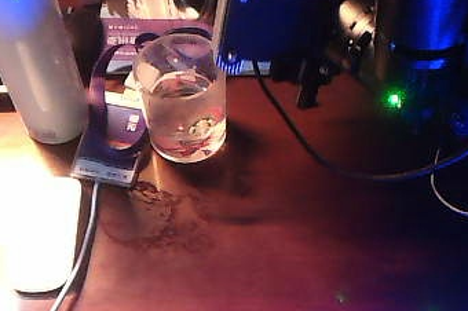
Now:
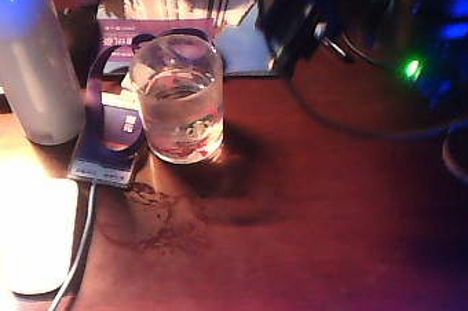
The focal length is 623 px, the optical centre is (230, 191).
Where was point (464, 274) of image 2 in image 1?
[467, 274]
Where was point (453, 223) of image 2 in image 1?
[456, 223]
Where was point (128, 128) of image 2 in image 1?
[131, 127]
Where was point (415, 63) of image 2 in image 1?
moved
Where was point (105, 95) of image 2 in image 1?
[108, 94]
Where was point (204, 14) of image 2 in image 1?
hidden
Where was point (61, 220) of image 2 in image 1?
[64, 219]
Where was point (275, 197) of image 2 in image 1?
[278, 196]
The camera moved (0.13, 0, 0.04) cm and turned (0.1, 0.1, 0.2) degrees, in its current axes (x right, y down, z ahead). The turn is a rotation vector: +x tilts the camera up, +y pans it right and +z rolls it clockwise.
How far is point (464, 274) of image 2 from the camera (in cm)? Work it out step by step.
In image 1: (467, 274)
Lens distortion: small
Without the rotation = (467, 274) rotated by (-0.1, -0.1, -0.2) degrees = (466, 274)
Shift in x = 466 − 464 = 2 px, too small to triangulate
Depth ≈ 51.3 cm
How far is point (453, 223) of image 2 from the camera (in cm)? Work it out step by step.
In image 1: (456, 223)
Lens distortion: small
Without the rotation = (456, 223) rotated by (-0.1, -0.1, -0.2) degrees = (455, 223)
Shift in x = 455 − 453 = 2 px, too small to triangulate
Depth ≈ 54.0 cm
